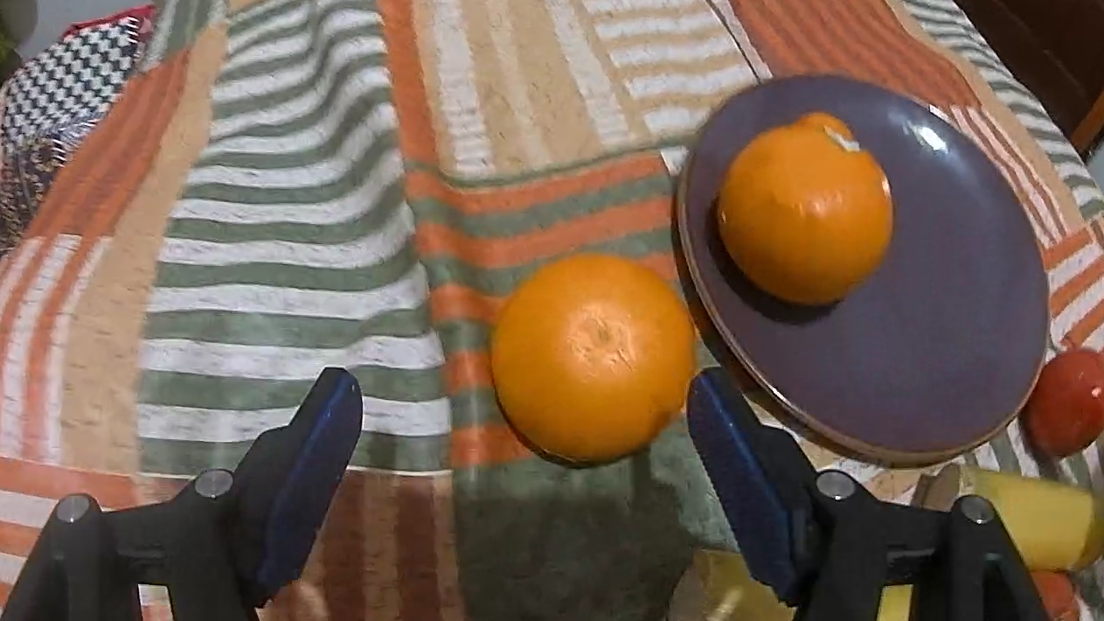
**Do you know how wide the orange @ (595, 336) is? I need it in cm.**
6.0

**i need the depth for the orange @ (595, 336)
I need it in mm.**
146

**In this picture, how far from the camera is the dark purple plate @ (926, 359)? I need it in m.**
0.168

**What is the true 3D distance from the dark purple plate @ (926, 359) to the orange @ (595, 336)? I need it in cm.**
14.5

